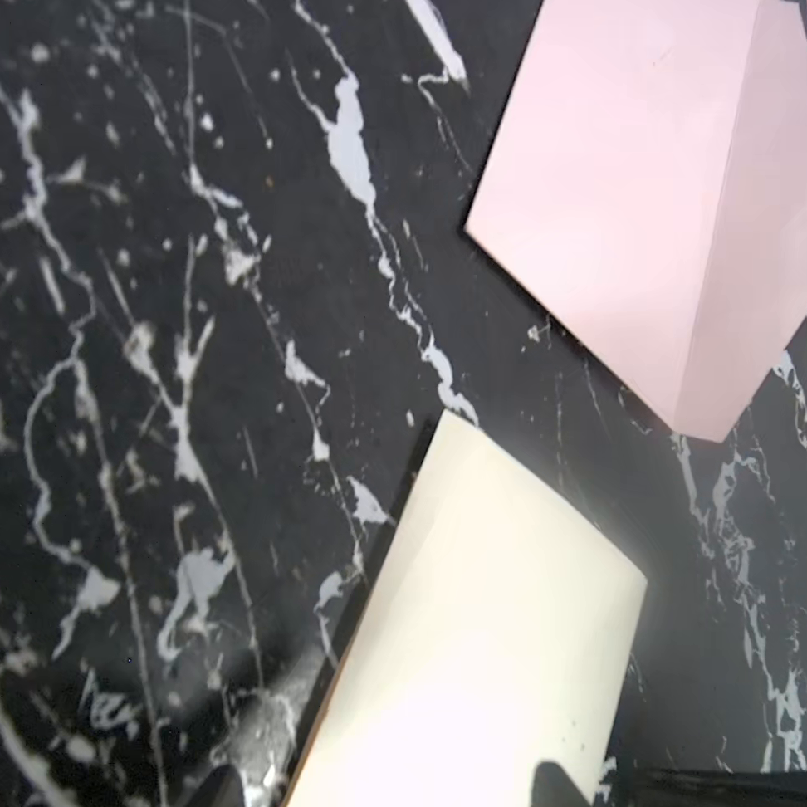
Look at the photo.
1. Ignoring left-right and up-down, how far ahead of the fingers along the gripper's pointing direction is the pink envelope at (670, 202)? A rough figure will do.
17 cm.
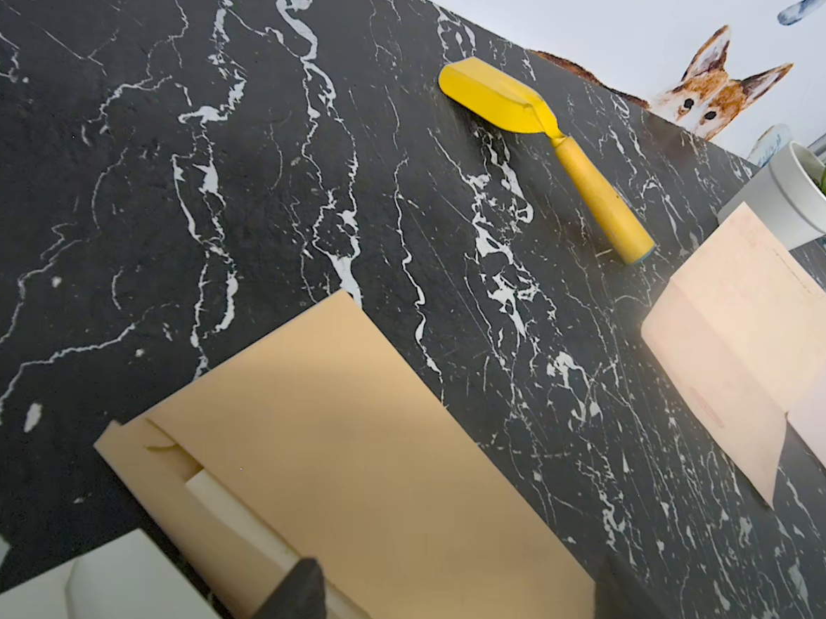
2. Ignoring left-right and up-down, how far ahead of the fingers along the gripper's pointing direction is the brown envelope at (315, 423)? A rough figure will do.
9 cm.
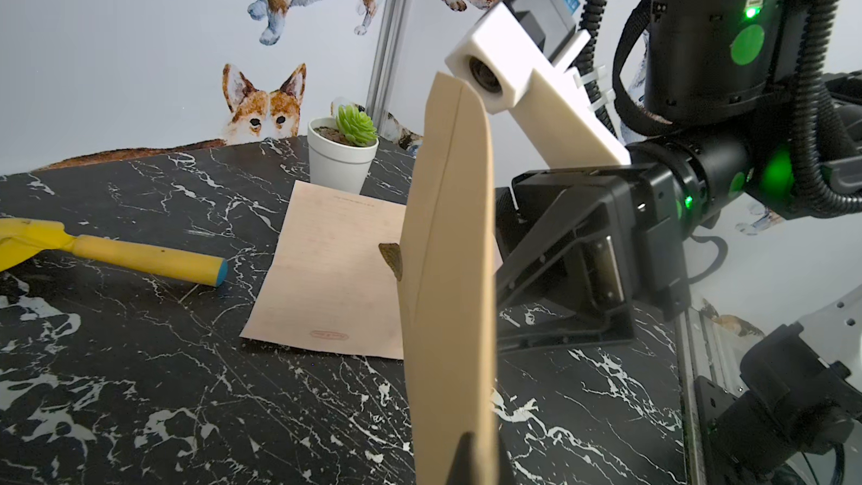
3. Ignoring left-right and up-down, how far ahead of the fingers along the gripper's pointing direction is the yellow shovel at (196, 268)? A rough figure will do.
21 cm.
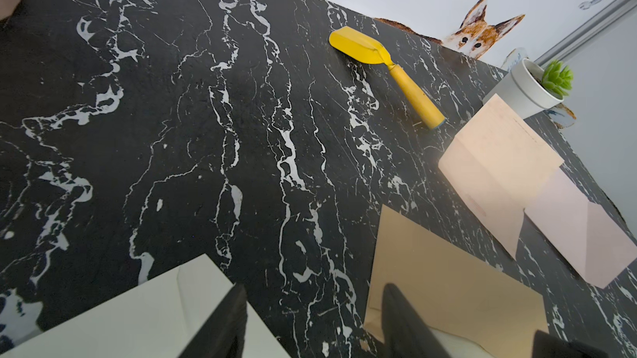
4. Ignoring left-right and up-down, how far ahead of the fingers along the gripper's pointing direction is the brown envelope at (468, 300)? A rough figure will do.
11 cm.
